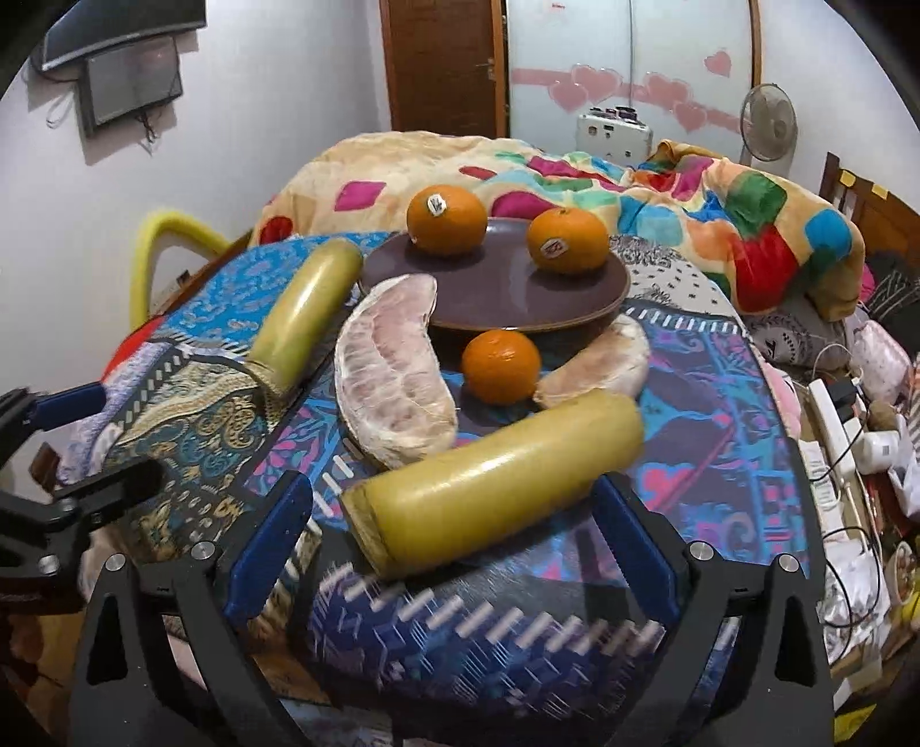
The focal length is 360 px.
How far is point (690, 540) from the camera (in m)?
0.11
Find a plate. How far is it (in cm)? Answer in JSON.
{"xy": [493, 286], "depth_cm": 24.6}
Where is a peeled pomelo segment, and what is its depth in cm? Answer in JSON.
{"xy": [394, 397], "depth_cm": 14.3}
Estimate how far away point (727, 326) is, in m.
0.20
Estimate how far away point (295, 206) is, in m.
0.63
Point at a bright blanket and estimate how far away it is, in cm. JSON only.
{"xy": [337, 188], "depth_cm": 59.7}
